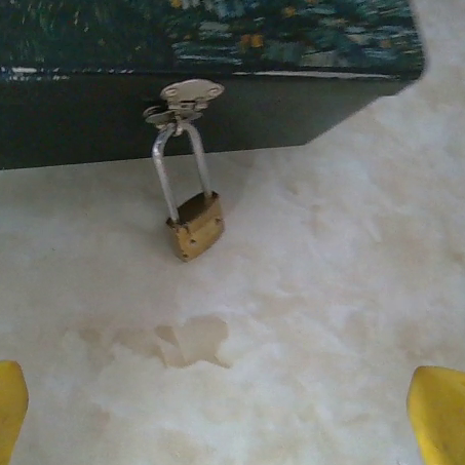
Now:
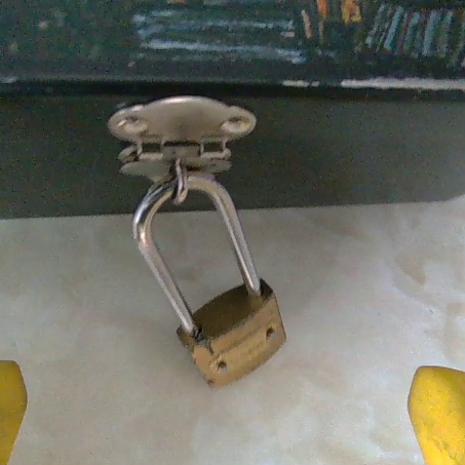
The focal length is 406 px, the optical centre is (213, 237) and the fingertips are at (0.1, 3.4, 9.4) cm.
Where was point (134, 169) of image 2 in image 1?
[152, 119]
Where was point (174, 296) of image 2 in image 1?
[169, 197]
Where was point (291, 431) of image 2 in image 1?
[232, 286]
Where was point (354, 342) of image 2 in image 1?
[263, 231]
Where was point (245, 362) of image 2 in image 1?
[204, 242]
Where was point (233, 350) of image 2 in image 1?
[199, 231]
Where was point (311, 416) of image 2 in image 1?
[243, 276]
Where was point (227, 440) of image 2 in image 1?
[196, 296]
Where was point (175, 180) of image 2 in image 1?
[174, 124]
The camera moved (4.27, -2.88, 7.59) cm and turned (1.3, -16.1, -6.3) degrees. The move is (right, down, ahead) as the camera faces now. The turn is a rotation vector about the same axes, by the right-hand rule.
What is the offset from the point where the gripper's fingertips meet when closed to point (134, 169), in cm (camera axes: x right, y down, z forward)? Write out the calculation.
Same point in image 1: (152, 119)
Lens distortion: small
Without the rotation = (152, 119) rotated by (-1.3, 16.1, 6.3) degrees = (279, 129)
Disparity in x = 279 − 134 = 145 px
Pixels from centre = 279 − 213 = 66 px
Depth = (focal length × move right − pixels from centre × move ahead) / disparity = (406 × 4.27 − 66 × 7.59) / 145 = (1733.62 − 500.94) / 145 = 1232.68 / 145 = 8.5 cm
Right of the camera = (x − centre x) × depth / focal length = (134 − 213) × 8.5 / 406 = -1.7 cm
Down from the camera = (y − centre y) × depth / focal length = (169 − 237) × 8.5 / 406 = -1.4 cm
Offset = (right, down, depth) − fingertips = (-1.7, -1.4, 8.5) − (0.1, 3.4, 9.4) = (-1.8, -4.8, -0.9) cm
Between the fingers? no
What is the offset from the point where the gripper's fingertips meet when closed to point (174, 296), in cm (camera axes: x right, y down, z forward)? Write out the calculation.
Same point in image 1: (169, 197)
Lens distortion: small
Without the rotation = (169, 197) rotated by (-1.3, 16.1, 6.3) degrees = (288, 208)
Disparity in x = 288 − 174 = 114 px
Pixels from centre = 288 − 213 = 75 px
Depth = (focal length × move right − pixels from centre × move ahead) / disparity = (406 × 4.27 − 75 × 7.59) / 114 = (1733.62 − 569.25) / 114 = 1164.37 / 114 = 10.2 cm
Right of the camera = (x − centre x) × depth / focal length = (174 − 213) × 10.2 / 406 = -1.0 cm
Down from the camera = (y − centre y) × depth / focal length = (296 − 237) × 10.2 / 406 = 1.5 cm
Offset = (right, down, depth) − fingertips = (-1.0, 1.5, 10.2) − (0.1, 3.4, 9.4) = (-1.1, -1.9, 0.8) cm
Between the fingers? no
